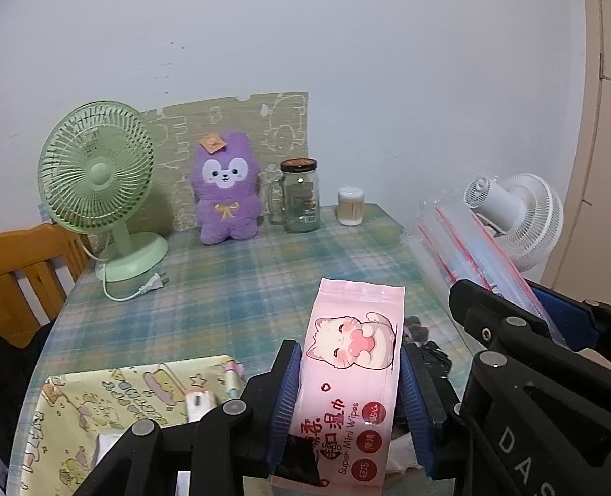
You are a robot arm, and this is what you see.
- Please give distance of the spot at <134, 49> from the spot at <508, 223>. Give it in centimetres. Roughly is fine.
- About 97 centimeters.
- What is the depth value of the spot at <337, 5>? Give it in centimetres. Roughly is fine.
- About 54 centimeters.
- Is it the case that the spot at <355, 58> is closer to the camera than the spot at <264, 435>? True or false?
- False.
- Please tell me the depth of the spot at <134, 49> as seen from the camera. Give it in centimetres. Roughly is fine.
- About 48 centimeters.
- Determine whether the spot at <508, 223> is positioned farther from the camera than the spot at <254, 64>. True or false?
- True.
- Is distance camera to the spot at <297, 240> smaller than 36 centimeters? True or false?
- False.
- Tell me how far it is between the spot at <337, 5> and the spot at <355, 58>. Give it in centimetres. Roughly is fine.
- About 14 centimeters.
